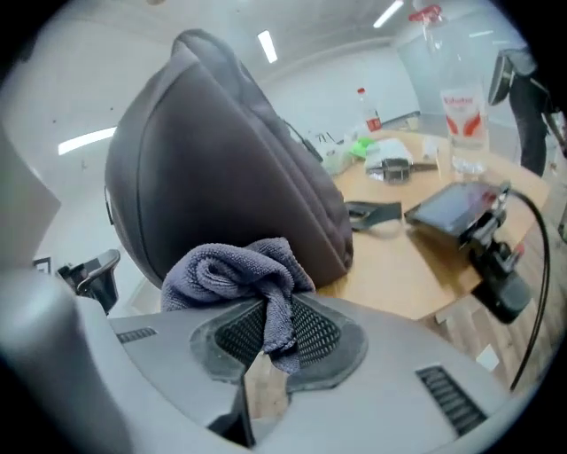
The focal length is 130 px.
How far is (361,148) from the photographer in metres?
0.367

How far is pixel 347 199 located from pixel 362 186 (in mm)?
53

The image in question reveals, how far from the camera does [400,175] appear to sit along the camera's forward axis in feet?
0.712

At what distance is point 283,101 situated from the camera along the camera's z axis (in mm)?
3188

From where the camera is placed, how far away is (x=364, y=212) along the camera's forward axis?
21.4cm

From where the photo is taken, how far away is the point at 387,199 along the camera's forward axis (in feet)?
0.695

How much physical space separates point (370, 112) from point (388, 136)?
13.1 centimetres

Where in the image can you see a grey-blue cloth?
[238, 270]

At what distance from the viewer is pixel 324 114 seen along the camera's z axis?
129.78 inches

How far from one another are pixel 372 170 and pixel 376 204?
0.483 ft

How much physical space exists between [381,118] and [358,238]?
549.3 centimetres

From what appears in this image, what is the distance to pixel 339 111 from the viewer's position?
316.8 cm

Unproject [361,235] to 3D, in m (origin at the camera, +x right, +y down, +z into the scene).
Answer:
(0.132, 0.017, 0.202)

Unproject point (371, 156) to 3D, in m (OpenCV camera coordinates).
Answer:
(0.253, -0.191, 0.309)

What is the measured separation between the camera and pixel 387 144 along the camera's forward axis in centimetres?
28.8
